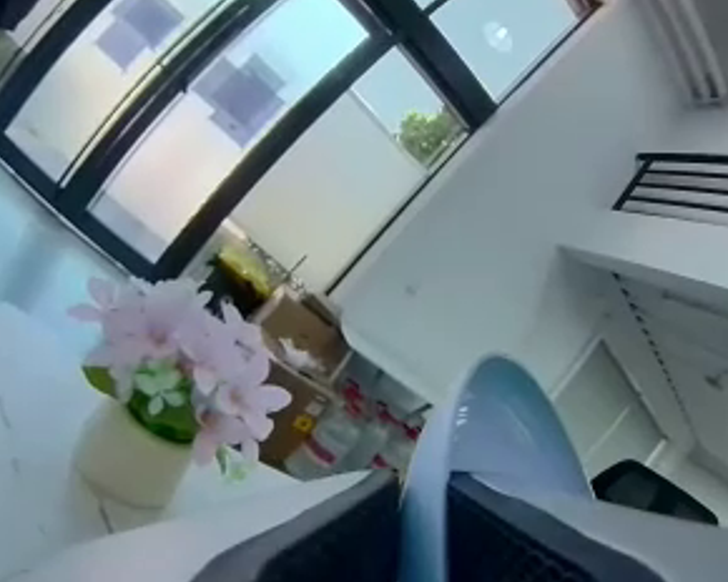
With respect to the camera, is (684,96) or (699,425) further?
(699,425)

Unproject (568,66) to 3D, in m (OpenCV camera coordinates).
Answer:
(1.577, -1.804, 2.457)

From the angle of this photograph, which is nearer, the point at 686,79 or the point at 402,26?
the point at 402,26

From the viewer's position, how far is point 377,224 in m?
2.68

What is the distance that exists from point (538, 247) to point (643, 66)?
82.63 inches

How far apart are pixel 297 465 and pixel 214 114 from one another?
2.10 meters

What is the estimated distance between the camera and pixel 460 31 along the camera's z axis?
8.014 ft

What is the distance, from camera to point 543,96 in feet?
8.11

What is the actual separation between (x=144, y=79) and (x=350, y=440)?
2.42 meters

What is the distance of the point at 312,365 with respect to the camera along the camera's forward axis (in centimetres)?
201.7

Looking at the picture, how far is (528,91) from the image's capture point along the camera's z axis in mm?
2432

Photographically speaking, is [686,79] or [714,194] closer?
[714,194]

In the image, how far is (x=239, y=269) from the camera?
2.26m

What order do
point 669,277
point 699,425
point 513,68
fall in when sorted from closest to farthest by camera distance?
point 669,277 < point 513,68 < point 699,425

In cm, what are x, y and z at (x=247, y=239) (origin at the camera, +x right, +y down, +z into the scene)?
(-77.5, -33.7, 248.0)

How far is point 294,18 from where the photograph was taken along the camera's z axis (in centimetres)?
215.8

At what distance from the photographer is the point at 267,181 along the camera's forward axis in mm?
2424

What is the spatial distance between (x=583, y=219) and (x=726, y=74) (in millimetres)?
2265

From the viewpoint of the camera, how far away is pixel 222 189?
234.2 centimetres

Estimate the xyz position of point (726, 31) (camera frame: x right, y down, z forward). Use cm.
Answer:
(332.7, -250.0, 215.3)

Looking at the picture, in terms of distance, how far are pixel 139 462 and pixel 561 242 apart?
3107mm

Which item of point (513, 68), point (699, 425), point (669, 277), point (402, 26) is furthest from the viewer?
point (699, 425)

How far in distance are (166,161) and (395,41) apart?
1717 mm
